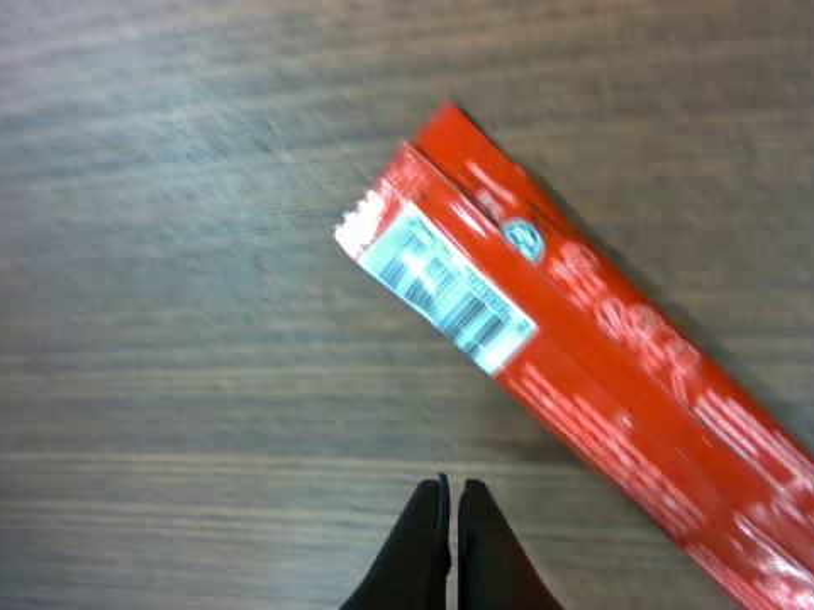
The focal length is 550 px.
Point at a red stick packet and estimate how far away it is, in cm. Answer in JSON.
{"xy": [460, 236], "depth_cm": 9.7}
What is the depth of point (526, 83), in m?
0.098
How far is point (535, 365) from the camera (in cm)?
9.7
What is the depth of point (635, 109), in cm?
9.5
